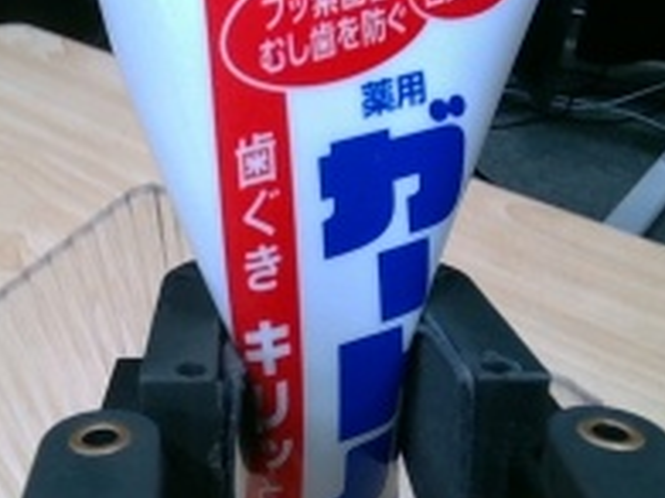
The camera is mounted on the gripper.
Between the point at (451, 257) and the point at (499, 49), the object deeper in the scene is the point at (451, 257).
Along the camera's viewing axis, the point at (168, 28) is 6.6 cm out.
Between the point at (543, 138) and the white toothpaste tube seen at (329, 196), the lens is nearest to the white toothpaste tube seen at (329, 196).
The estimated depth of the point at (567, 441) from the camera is 6.9 cm.
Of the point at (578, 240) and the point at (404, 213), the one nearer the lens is the point at (404, 213).
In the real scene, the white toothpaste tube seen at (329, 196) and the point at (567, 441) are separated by 3.2 cm, point to point.
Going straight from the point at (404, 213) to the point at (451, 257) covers 25.9 cm.
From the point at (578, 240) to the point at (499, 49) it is 28.7 cm.
